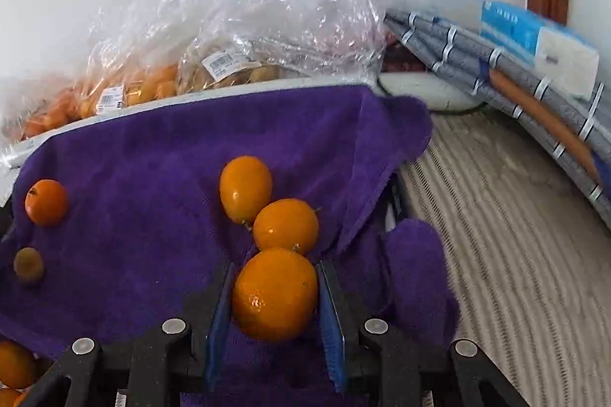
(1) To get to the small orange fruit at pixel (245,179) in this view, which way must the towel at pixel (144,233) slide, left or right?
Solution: right
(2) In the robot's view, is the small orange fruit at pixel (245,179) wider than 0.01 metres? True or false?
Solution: true
